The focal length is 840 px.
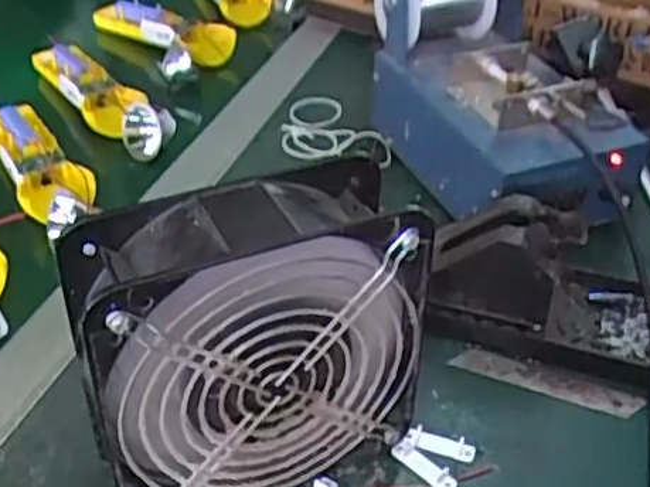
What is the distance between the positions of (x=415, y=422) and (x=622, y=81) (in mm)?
343

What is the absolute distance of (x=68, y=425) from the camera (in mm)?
434

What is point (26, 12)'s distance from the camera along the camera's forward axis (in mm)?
1016

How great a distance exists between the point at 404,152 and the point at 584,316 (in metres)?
0.189

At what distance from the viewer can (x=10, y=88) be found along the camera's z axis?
3.572ft

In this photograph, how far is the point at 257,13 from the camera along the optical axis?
0.893 m

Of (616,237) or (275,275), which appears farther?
(616,237)

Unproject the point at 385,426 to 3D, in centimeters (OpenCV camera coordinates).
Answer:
(3.0, 9.1, 41.6)

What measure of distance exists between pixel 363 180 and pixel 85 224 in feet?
0.410

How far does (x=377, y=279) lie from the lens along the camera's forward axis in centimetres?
34.8

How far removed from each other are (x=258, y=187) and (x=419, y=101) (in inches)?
11.52

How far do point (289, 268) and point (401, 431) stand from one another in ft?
0.475

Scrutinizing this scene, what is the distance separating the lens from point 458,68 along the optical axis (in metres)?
0.601

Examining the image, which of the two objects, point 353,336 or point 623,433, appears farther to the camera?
point 623,433

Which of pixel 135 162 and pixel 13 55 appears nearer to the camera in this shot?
pixel 135 162

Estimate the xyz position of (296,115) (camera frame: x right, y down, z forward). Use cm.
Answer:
(-2.4, -10.8, 70.7)

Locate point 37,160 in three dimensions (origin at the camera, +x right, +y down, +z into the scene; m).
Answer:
(-0.211, -0.061, 0.608)

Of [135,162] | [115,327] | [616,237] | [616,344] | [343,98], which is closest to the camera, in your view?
[115,327]

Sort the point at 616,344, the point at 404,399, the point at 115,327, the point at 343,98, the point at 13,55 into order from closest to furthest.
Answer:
1. the point at 115,327
2. the point at 404,399
3. the point at 616,344
4. the point at 343,98
5. the point at 13,55

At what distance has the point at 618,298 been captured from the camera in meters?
0.519

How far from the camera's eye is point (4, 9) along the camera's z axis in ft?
3.351

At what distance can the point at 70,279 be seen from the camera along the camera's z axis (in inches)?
13.47

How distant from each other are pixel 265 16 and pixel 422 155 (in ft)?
1.185
